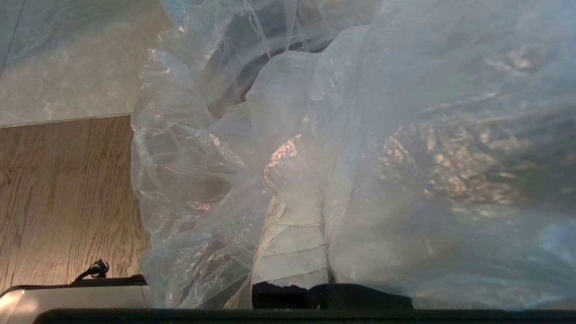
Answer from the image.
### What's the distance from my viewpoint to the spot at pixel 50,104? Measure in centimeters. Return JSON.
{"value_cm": 83.7}

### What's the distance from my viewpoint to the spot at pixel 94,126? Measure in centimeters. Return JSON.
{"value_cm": 80.5}

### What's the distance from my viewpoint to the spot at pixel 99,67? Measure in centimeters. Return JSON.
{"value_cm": 87.3}

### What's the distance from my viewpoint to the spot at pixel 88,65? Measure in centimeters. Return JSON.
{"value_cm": 87.8}

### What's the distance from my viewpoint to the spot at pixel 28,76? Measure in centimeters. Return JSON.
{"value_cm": 87.6}

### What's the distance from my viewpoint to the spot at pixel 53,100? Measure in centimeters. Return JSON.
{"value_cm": 84.2}

